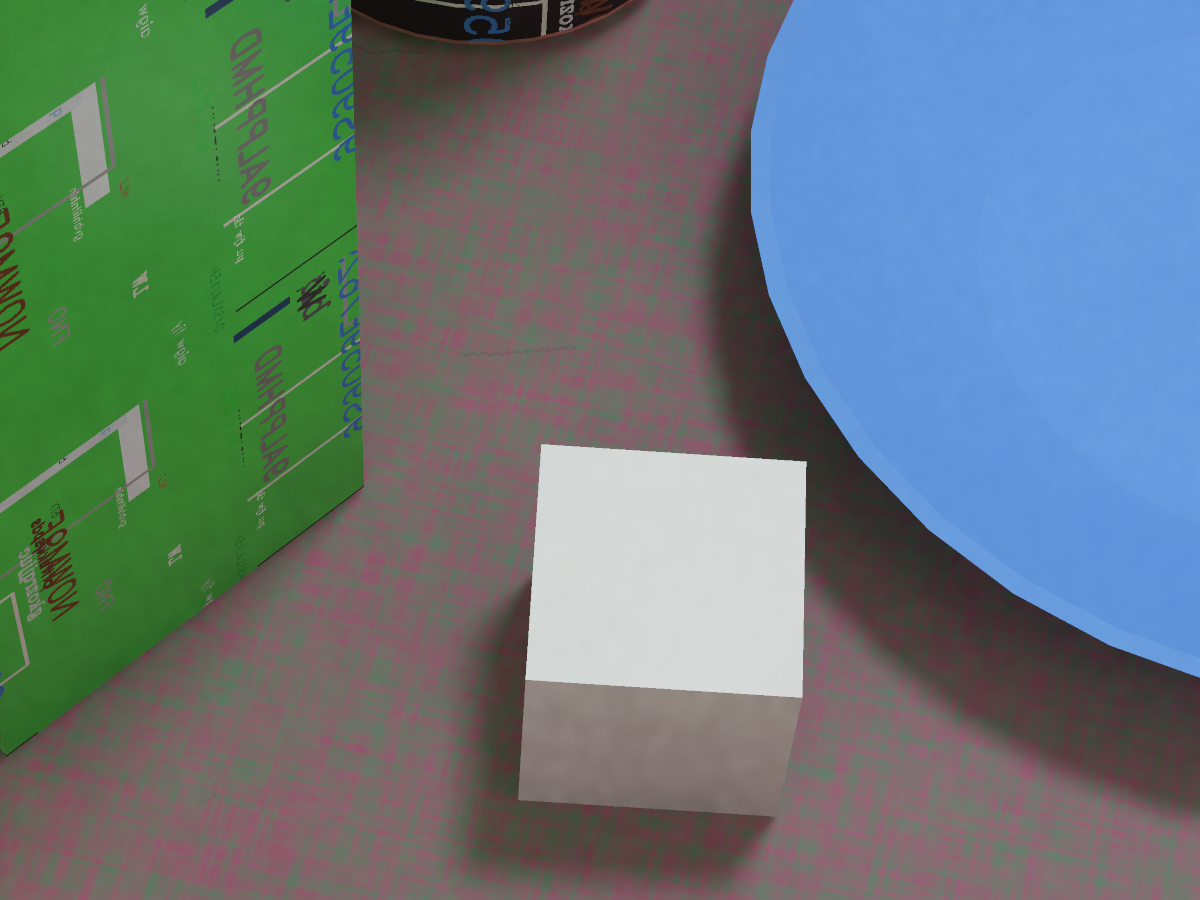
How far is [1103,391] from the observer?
496mm

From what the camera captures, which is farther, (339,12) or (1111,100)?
(1111,100)

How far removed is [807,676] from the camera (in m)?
0.472

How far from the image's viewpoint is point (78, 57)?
13.97 inches

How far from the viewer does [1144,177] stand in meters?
0.518

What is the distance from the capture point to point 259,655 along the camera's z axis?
1.541ft

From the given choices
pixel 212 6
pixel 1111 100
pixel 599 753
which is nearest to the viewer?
pixel 212 6

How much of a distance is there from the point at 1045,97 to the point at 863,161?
40 millimetres

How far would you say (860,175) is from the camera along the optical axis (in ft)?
1.647

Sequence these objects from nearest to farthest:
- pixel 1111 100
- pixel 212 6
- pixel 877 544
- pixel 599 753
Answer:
1. pixel 212 6
2. pixel 599 753
3. pixel 877 544
4. pixel 1111 100

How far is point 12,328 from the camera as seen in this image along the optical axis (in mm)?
383

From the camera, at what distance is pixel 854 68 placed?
508 mm

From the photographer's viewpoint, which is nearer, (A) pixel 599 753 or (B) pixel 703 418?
(A) pixel 599 753

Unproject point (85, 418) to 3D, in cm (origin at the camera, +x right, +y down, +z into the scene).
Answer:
(-6.5, -0.4, 41.0)

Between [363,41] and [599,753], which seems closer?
[599,753]

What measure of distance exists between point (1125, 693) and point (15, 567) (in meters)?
0.163

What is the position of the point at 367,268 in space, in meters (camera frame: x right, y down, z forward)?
(-0.036, -0.028, 0.506)

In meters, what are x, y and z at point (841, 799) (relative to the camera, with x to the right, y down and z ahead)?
(0.034, 0.050, 0.462)

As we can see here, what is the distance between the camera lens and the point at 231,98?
1.259 feet

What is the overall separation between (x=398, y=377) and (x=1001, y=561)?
10.0 cm

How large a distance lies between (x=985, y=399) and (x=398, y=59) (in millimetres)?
114

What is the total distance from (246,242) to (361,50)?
126mm

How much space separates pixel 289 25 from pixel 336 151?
3.1cm
